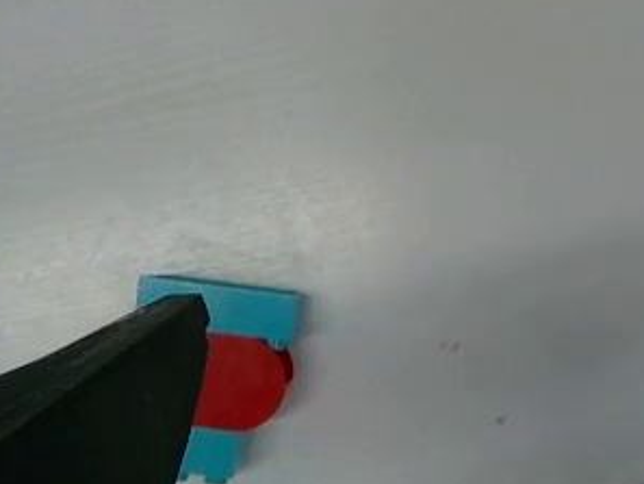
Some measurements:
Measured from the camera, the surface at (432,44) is 380 millimeters away.
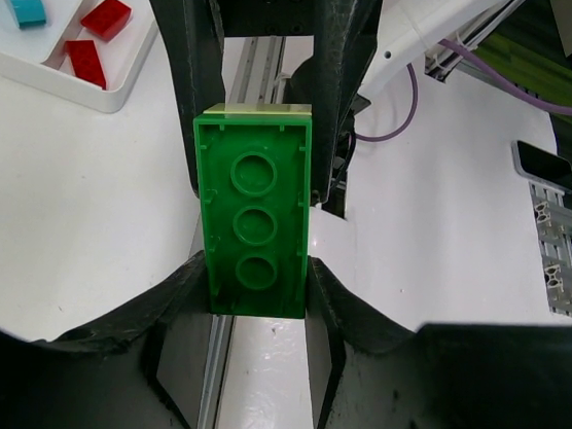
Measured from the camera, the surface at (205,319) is 127 millimeters away.
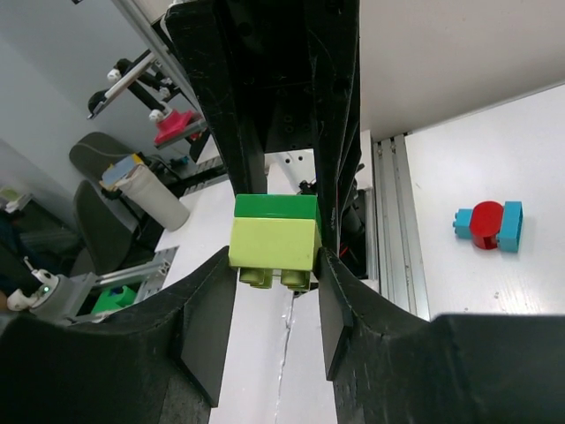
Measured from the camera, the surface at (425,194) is 597 millimeters away.
